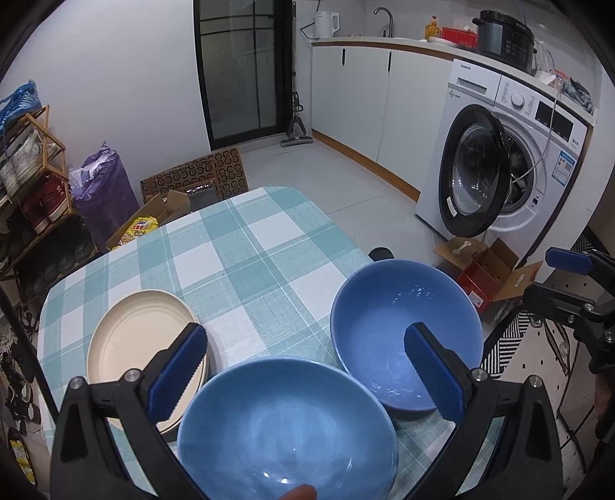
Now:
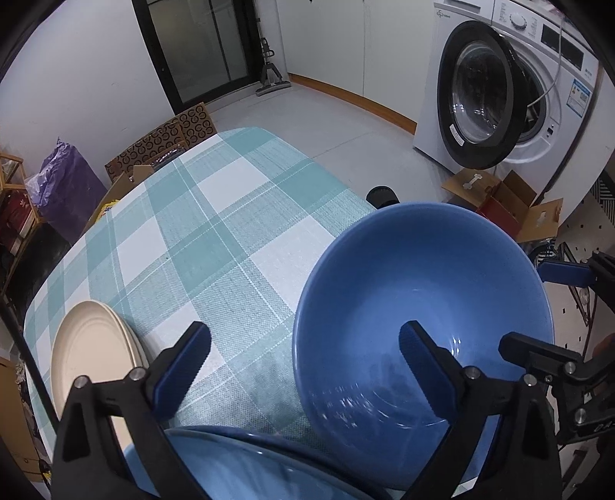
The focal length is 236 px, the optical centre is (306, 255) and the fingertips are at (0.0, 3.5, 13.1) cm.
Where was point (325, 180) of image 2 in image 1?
[343, 240]
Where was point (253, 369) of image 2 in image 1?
[286, 354]
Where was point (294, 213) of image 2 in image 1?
[320, 259]
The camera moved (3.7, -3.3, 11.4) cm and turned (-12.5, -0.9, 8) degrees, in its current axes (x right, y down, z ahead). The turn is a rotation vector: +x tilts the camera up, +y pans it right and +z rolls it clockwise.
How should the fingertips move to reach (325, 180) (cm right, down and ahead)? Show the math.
Same point in image 1: (343, 240)
Lens distortion: small
Without the rotation = (343, 240) rotated by (12.5, 0.9, -8) degrees = (342, 181)
Parallax in x = 342 - 325 = 17 px
Pixels from centre = 342 - 306 = 36 px
Depth = (focal length × move right - pixels from centre × move ahead) / parallax = (236 × 3.7 - 36 × 11.4) / 17 = (873.2 - 410.4) / 17 = 462.8 / 17 = 27.2 cm
Right of the camera ≈ 2.3 cm
Down from the camera ≈ -9.0 cm
From the fingertips = (right, down, depth) - fingertips = (2.3, -9.0, 27.2) - (0.0, 3.5, 13.1) = (2.3, -12.5, 14.1) cm
Between the fingers? no
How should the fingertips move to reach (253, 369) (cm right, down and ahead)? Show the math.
Same point in image 1: (286, 354)
Lens distortion: noticeable, but triangulation still works here
Without the rotation = (286, 354) rotated by (12.5, 0.9, -8) degrees = (301, 299)
Parallax in y = 299 - 369 = -70 px
Pixels from centre = 299 - 255 = 44 px
Depth = (focal length × move down - pixels from centre × move ahead) / parallax = (236 × (-3.3) - 44 × 11.4) / (-70) = (-778.8 - 501.6) / (-70) = -1280.4 / (-70) = 18.3 cm
Right of the camera ≈ -4.5 cm
Down from the camera ≈ 9.8 cm
From the fingertips = (right, down, depth) - fingertips = (-4.5, 9.8, 18.3) - (0.0, 3.5, 13.1) = (-4.5, 6.3, 5.2) cm
Between the fingers? no
